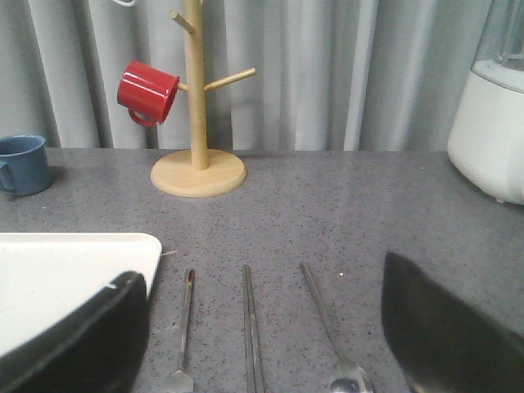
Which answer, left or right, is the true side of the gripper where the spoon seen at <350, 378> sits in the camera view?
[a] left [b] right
[b]
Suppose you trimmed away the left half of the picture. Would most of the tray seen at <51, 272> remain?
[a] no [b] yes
[a]
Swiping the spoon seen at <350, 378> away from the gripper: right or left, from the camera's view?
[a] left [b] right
[b]
